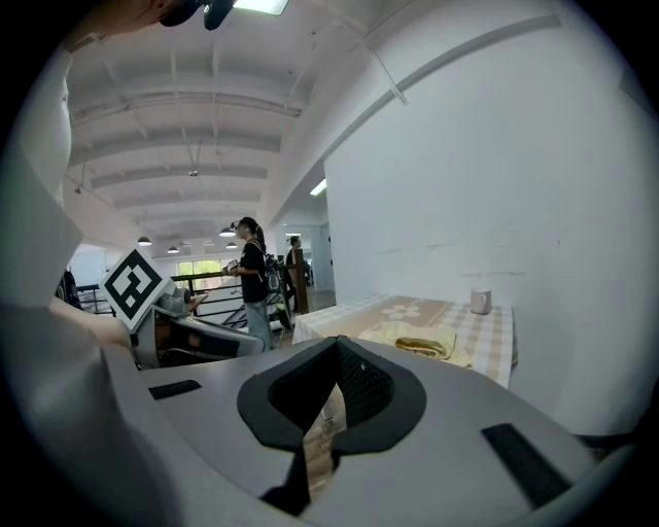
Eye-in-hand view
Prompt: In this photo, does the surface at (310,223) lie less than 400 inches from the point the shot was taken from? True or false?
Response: True

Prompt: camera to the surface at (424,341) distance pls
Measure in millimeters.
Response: Around 310 millimeters

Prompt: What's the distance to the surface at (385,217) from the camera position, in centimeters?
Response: Around 97.5 centimeters

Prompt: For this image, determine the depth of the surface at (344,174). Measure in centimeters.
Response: Around 128.8 centimeters

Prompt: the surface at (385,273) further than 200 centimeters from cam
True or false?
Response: False

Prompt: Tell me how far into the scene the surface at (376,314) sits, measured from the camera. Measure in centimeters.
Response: Around 67.7 centimeters

